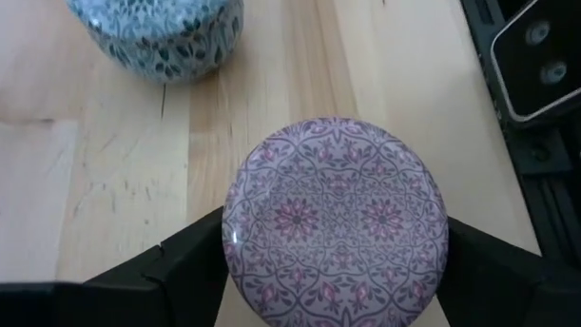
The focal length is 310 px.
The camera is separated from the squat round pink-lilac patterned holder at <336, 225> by 79 millimetres.
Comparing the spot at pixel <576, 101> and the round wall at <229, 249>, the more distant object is the spot at pixel <576, 101>.
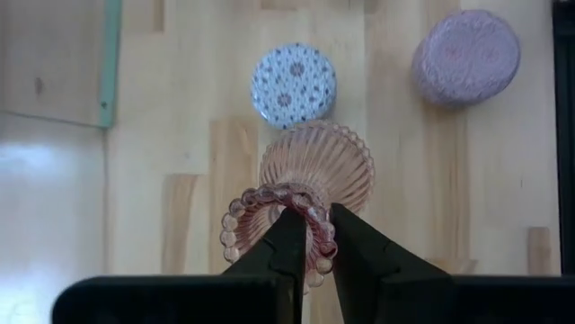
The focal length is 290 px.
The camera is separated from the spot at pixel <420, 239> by 236 millimetres.
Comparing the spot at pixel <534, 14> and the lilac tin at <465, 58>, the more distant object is the spot at pixel <534, 14>.
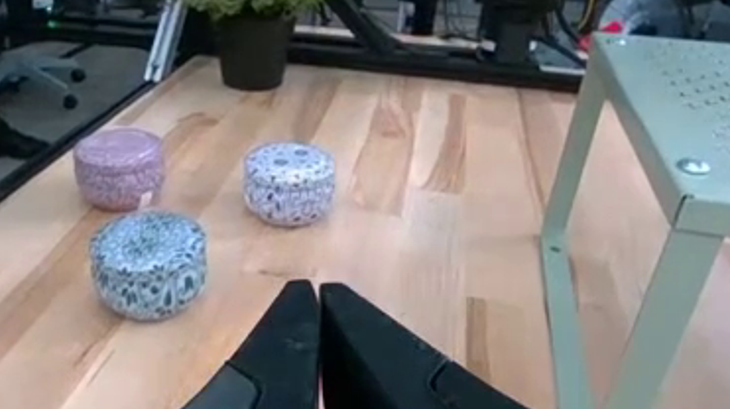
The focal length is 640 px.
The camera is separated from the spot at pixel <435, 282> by 397 millimetres.
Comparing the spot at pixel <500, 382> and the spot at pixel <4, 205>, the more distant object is the spot at pixel <4, 205>.
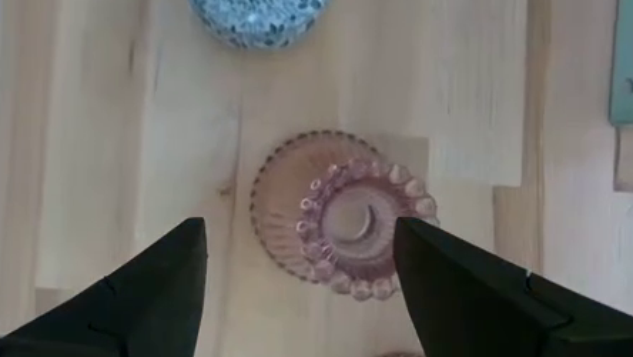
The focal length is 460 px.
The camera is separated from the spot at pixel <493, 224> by 226 millimetres.
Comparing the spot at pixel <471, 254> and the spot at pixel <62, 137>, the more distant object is the spot at pixel <62, 137>.
